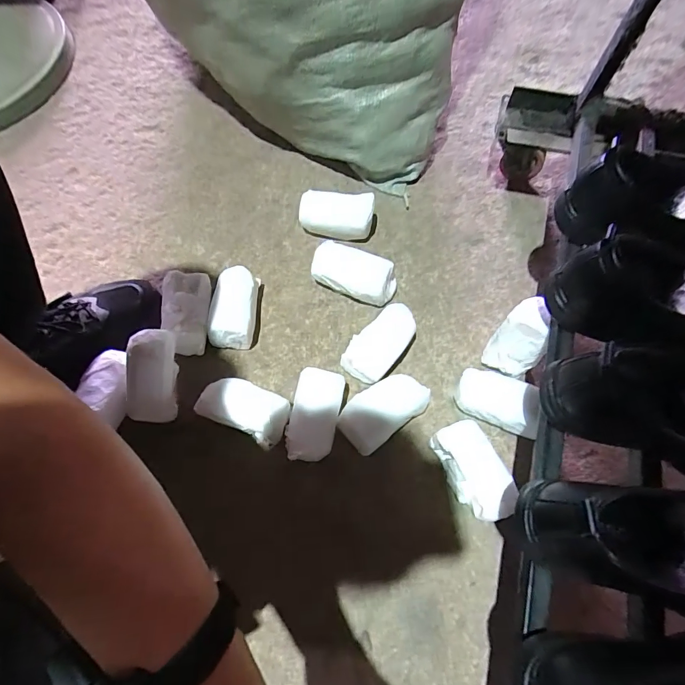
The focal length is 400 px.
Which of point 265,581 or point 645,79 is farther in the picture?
point 645,79

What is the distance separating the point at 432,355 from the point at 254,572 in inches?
14.31

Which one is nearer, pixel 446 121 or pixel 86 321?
pixel 86 321

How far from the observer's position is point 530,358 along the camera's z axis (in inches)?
20.43

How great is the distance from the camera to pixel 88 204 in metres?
0.672

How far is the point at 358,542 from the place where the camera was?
46.1 centimetres

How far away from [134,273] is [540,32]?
39.46 inches

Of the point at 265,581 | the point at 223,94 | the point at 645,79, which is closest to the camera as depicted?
the point at 265,581

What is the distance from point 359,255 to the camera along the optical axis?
0.580m

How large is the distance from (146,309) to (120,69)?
0.586 meters

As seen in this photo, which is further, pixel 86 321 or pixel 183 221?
pixel 183 221

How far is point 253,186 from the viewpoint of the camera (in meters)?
0.696

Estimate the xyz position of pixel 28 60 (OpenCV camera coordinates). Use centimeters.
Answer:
(-63.2, -56.6, 80.7)

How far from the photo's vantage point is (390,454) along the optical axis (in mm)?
503

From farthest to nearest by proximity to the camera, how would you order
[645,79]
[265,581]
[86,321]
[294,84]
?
[645,79], [294,84], [86,321], [265,581]

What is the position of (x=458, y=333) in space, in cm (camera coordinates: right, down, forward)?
(17.1, -1.2, 59.9)

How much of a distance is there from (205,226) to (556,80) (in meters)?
0.807

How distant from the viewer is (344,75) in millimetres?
571

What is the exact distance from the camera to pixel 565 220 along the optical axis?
50.6 cm

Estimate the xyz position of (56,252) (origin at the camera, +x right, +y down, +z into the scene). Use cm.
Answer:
(-46.9, -14.7, 64.5)

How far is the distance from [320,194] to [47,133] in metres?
0.553

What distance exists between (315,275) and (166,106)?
1.624 ft

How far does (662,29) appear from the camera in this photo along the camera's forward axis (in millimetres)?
926
